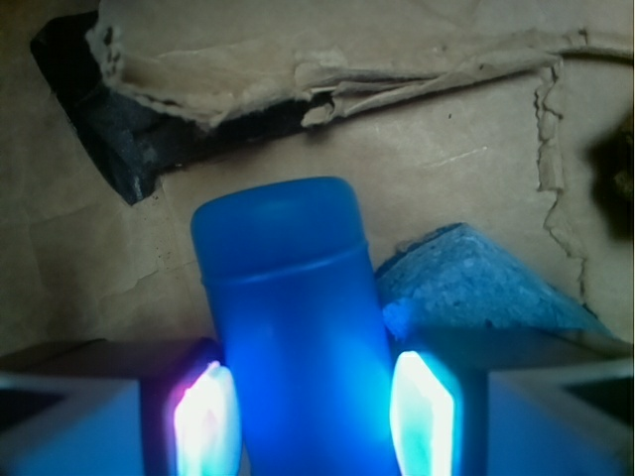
Measured from the camera, the spot at [200, 135] is 73mm away.
Along the camera's viewing axis, the spot at [354, 142] is 73mm out.
The scene depth at the spot at [366, 26] is 69mm.
Straight-line distance, the spot at [366, 26] to the spot at [282, 74]: 24mm.
Seen from the camera, the spot at [458, 179] lies at a depth of 70mm.
The spot at [282, 74] sits 62mm from the camera.
By my estimate, the spot at [555, 268] is 69mm from the camera.
